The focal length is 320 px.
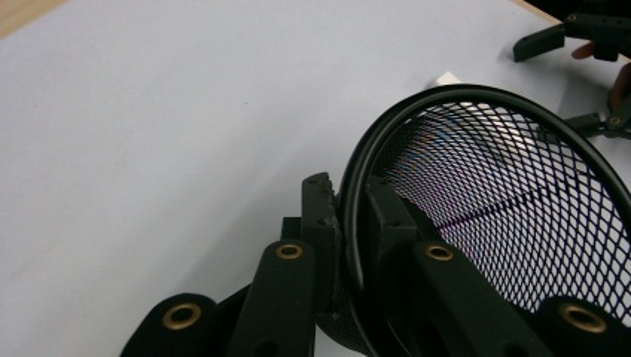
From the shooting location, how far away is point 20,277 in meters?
0.184

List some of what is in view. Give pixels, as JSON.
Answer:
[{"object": "cup", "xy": [506, 207]}]

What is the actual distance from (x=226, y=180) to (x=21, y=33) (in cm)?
20.3

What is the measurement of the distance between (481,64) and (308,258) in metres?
0.308

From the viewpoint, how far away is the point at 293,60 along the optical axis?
274mm

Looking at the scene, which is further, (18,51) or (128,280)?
(18,51)

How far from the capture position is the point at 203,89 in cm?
25.1

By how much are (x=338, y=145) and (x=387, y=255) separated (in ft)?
0.570

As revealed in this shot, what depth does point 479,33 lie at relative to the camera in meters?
0.321

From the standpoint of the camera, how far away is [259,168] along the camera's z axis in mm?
230

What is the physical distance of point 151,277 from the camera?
0.631 feet

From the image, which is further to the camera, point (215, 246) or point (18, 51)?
point (18, 51)

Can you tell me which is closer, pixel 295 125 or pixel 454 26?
pixel 295 125

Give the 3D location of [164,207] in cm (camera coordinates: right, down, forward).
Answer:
(-9.9, 1.9, 21.0)

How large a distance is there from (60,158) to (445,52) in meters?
0.324

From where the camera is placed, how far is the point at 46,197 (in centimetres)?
20.3

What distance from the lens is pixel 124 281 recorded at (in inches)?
7.46

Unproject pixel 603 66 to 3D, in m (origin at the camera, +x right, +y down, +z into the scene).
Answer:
(0.290, -0.114, 0.324)
